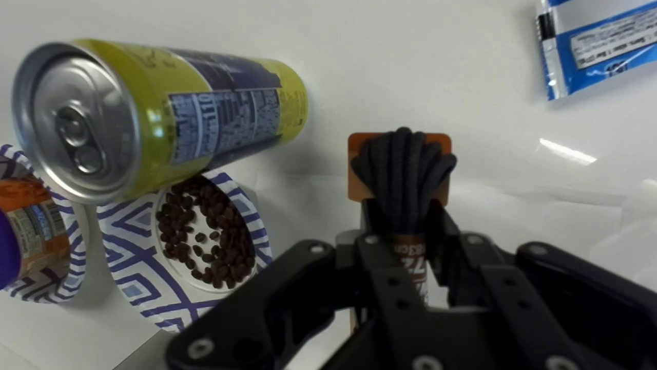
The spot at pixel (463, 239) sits thirteen centimetres from the camera.
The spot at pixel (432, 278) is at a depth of twenty-five centimetres.
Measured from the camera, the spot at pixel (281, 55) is twenty-five centimetres away.
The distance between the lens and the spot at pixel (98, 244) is thirty-five centimetres.
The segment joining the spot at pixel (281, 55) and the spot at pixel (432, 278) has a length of eighteen centimetres.
